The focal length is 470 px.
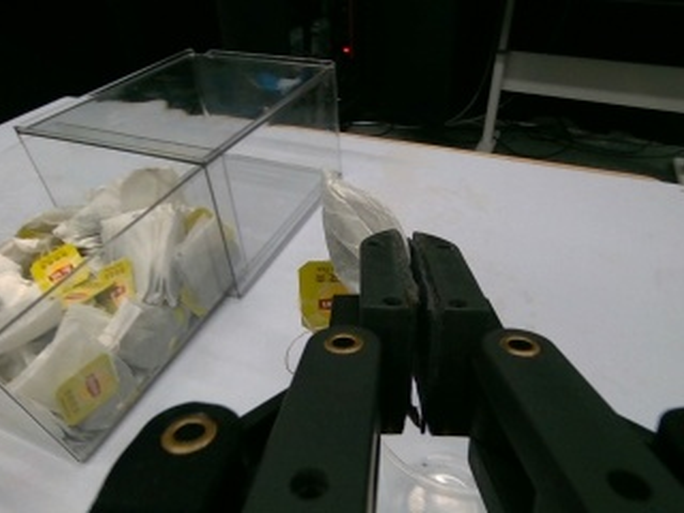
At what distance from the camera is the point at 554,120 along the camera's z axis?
6.895ft

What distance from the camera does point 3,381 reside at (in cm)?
19.8

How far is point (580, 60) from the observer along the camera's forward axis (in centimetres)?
162.7

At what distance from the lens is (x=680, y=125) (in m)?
1.852

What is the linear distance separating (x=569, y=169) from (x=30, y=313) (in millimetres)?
458

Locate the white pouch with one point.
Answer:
(349, 227)

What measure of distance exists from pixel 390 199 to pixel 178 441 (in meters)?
0.385

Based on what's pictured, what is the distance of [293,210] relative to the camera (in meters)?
0.386

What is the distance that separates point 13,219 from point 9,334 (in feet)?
0.579

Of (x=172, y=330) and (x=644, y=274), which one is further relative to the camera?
(x=644, y=274)

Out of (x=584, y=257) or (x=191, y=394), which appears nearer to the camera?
(x=191, y=394)

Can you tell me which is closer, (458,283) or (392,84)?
(458,283)

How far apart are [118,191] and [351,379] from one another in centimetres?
30.4

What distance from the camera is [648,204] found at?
1.329ft

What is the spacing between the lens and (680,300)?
0.313m

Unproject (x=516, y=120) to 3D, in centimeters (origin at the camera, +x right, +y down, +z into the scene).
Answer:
(81.4, -63.4, 212.2)

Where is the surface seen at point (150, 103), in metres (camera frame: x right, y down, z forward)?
(-0.166, -0.133, 0.412)

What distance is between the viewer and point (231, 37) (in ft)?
4.932
